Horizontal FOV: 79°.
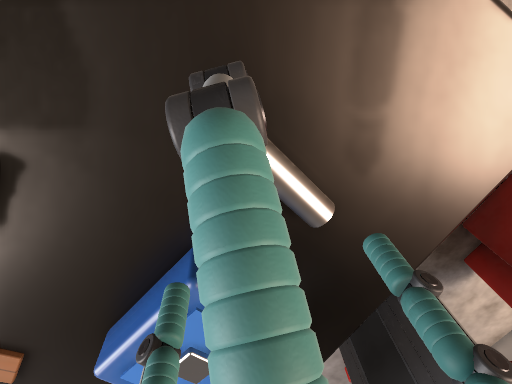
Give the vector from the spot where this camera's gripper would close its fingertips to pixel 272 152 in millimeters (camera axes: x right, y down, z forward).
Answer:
(9, -45, 65)

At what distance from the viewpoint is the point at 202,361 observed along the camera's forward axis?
0.943 ft

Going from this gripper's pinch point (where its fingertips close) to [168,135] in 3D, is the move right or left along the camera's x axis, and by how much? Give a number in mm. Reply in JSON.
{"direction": "left", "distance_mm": 74}

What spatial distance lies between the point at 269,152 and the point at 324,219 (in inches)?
3.09

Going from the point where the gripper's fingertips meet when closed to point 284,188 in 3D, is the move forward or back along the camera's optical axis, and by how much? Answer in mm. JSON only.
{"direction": "forward", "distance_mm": 75}

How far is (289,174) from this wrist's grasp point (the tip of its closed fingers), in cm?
8.1

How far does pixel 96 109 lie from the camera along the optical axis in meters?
0.237

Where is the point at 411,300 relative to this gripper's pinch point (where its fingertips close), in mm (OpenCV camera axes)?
(68, 35, -32)

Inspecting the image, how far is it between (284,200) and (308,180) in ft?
0.086

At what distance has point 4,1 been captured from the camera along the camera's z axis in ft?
0.658

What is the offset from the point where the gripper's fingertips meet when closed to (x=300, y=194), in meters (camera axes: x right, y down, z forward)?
(0.033, -0.013, 0.079)

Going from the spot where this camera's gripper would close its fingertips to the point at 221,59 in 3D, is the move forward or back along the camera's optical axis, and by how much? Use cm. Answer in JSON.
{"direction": "forward", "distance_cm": 5.3}

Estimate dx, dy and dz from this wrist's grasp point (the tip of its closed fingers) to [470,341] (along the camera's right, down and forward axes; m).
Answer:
(0.082, 0.044, -0.052)

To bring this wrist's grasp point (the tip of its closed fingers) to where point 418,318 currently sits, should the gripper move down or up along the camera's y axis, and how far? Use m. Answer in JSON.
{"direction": "down", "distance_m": 0.041}

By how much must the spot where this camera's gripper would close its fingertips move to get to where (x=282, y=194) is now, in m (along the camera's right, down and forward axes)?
(0.018, -0.013, 0.079)

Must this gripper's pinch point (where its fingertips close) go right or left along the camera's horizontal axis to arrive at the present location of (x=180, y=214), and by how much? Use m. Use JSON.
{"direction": "left", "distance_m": 0.073}

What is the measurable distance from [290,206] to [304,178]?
0.027 m

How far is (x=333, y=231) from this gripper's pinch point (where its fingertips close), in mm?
158

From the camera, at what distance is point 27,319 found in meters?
0.329

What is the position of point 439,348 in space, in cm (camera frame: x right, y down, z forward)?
(7.3, 6.2, 12.4)
